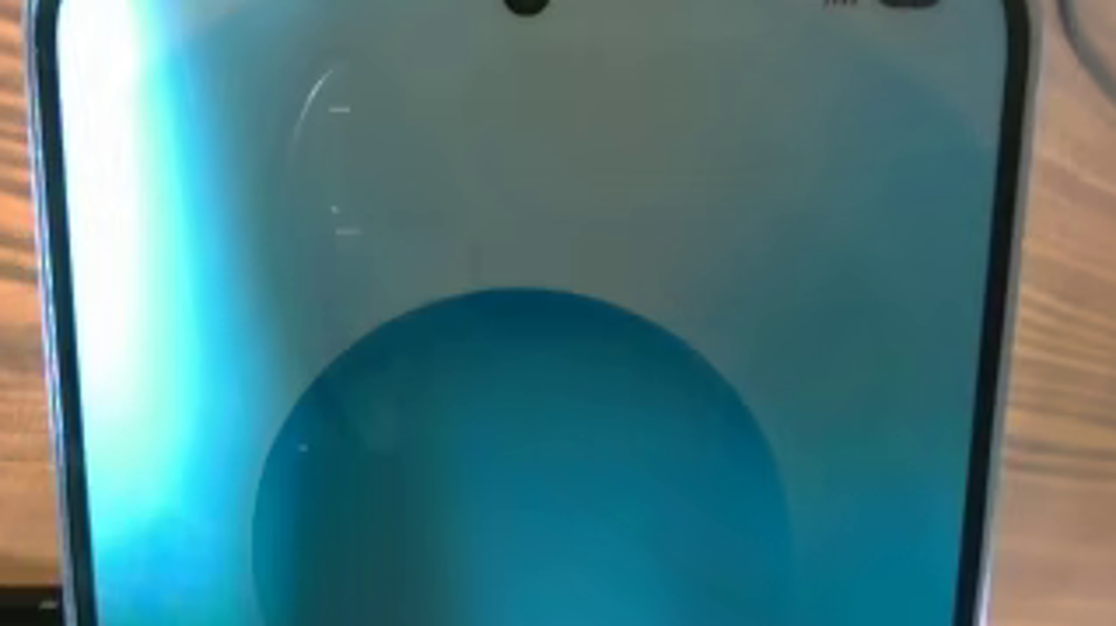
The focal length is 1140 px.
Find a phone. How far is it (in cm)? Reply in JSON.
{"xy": [530, 187], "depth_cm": 8.2}
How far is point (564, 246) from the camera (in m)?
0.083
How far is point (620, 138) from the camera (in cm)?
8.1
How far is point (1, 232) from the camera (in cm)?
26.6
